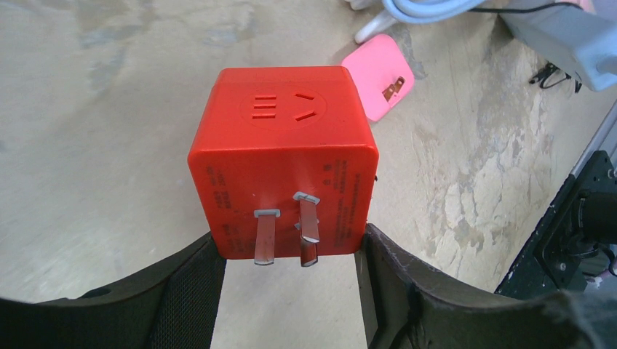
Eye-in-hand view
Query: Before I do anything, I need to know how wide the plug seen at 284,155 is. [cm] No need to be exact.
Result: 6
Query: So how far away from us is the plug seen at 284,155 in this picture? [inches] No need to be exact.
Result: 4
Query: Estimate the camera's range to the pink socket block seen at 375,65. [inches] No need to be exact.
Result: 10
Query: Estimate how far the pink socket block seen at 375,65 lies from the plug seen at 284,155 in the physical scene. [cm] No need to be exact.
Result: 19
